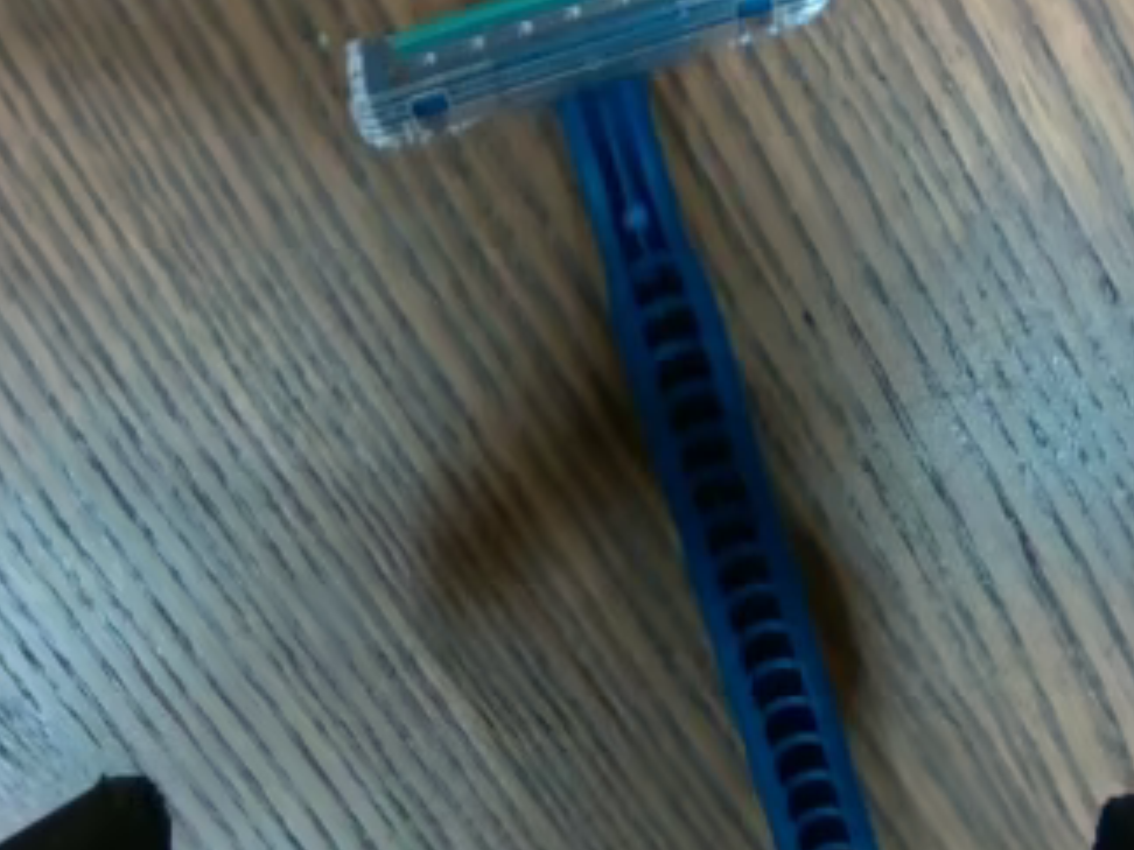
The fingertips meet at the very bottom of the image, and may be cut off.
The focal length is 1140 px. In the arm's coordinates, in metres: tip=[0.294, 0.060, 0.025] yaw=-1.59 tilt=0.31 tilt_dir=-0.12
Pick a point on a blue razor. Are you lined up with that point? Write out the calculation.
Blue razor: at (568, 43)
Spot straight below the gripper: (618, 687)
Offset right in the image: about -0.005 m
Offset up in the image: about 0.069 m
Image right, in the arm's axes = (cos(yaw), sin(yaw)) = (cos(-1.59), sin(-1.59)) = (-0.019, -1.000)
Image up, in the arm's axes = (-sin(yaw), cos(yaw)) = (1.000, -0.019)
Move = offset right * image right + offset up * image up = -0.005 * (-0.019, -1.000) + 0.069 * (1.000, -0.019) = (0.069, 0.004) m
New position = tip + move = (0.294, 0.060) + (0.069, 0.004) = (0.363, 0.064) m
Length of the move = sqrt(0.069^2 + 0.004^2) = 0.069 m
Lined up (within 0.02 m)? 0.069 >= 0.02, so no
